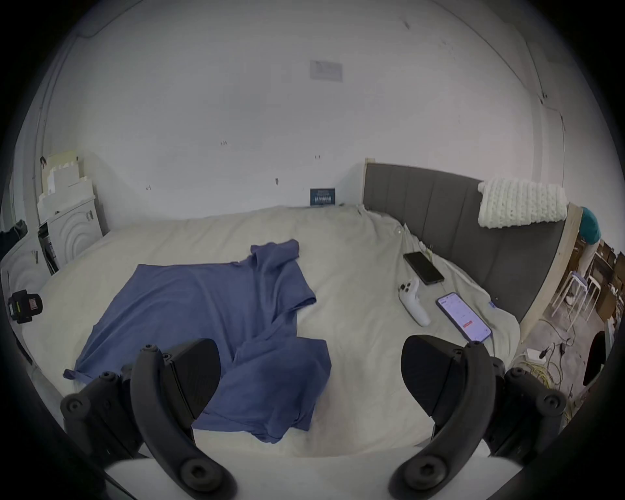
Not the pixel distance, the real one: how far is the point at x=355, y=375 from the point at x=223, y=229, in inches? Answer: ~31.9 inches
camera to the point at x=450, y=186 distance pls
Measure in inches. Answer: Roughly 18.8 inches from the viewpoint.
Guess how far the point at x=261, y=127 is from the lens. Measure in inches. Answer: It's about 38.1 inches away.
